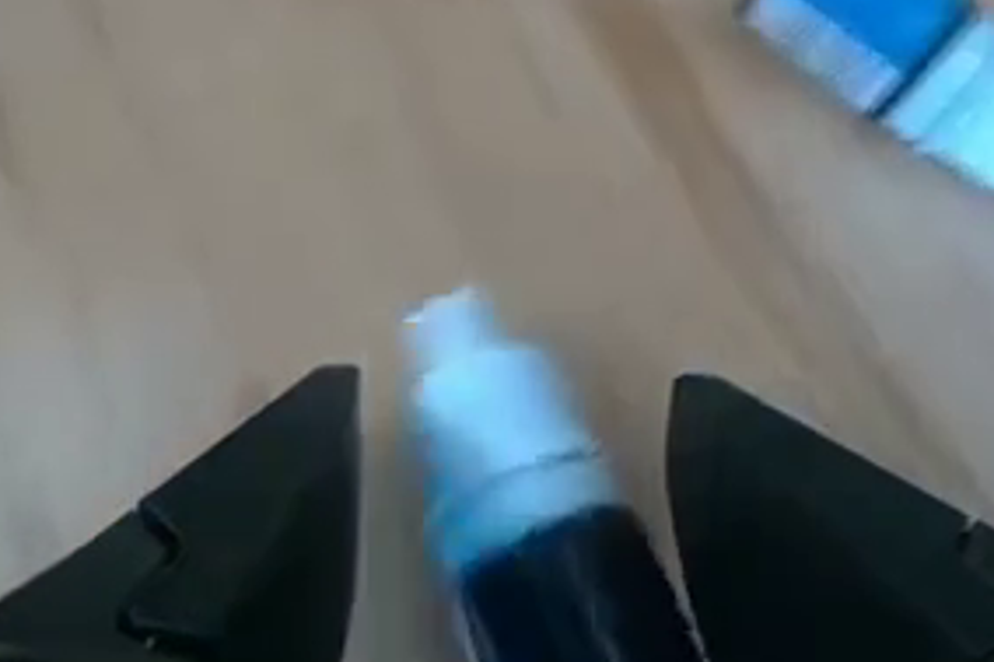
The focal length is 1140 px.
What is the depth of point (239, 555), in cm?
6.8
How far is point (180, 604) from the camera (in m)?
0.062
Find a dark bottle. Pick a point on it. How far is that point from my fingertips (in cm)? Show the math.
Where the fingertips would meet: pixel (537, 432), depth ≈ 11.0 cm
Dark bottle: pixel (526, 576), depth ≈ 8.9 cm
Ahead = object depth - fingertip depth = 8.9 - 11.0 = -2.1 cm
Right of the fingertips ≈ -0.3 cm
Down from the fingertips ≈ 0.8 cm
Total distance = √(ahead² + right² + down²) = √((-2.1)² + (-0.3)² + 0.8²) = 2.3 cm
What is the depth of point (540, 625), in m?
0.088
